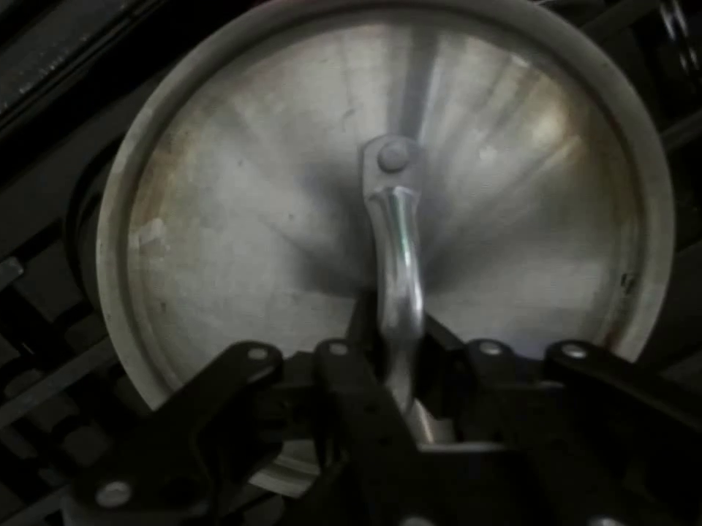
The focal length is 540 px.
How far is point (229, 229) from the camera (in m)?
0.176
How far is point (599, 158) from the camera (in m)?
0.164
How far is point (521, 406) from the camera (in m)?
0.098
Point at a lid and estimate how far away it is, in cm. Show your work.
Location: (238, 261)
Opposite edges: (100, 215), (664, 159)
Size in pixels = sqrt((664 - 100)**2 + (215 - 159)**2) = 567 px
Actual size ~ 17.3 cm
Depth = focal length * actual size / size in pixels = 540 * 17.3 / 567 = 16.5 cm
